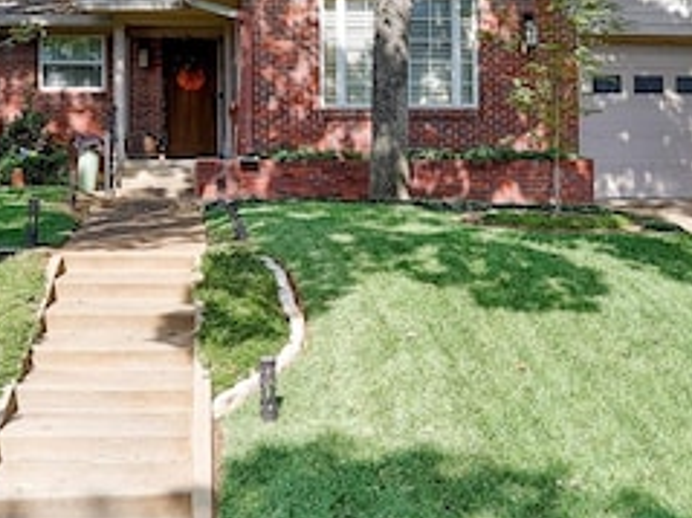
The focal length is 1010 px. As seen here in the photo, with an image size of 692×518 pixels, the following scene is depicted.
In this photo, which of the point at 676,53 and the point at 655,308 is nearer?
the point at 655,308

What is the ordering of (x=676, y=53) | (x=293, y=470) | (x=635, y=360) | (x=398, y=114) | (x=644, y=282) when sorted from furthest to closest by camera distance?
(x=676, y=53), (x=398, y=114), (x=644, y=282), (x=635, y=360), (x=293, y=470)

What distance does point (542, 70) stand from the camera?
11210mm

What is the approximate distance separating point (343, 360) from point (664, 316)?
2.55 meters

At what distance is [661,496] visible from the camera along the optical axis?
549 cm

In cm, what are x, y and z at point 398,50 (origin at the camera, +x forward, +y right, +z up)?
(1283, 65, 268)

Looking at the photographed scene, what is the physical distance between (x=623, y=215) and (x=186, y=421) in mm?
6853

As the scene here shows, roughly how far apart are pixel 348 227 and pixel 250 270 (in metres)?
1.86

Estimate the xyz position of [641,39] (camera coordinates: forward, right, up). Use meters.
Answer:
(15.21, 4.33, 3.29)

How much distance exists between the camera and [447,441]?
580cm

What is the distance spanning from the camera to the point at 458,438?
5836mm

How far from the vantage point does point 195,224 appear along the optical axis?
418 inches

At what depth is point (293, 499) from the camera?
5237mm

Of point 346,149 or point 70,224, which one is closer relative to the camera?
point 70,224

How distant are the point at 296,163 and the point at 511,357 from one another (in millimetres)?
7180

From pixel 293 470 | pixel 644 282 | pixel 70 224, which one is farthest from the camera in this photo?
pixel 70 224

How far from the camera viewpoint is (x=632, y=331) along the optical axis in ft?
24.0

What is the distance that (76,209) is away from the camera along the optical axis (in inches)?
467

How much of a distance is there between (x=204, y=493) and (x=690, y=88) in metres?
12.5

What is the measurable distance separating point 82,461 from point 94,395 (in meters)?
0.69

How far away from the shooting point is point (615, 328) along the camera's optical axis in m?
7.34

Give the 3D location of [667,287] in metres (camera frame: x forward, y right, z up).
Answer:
(8.29, 2.49, -0.20)

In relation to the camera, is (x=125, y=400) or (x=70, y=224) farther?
(x=70, y=224)
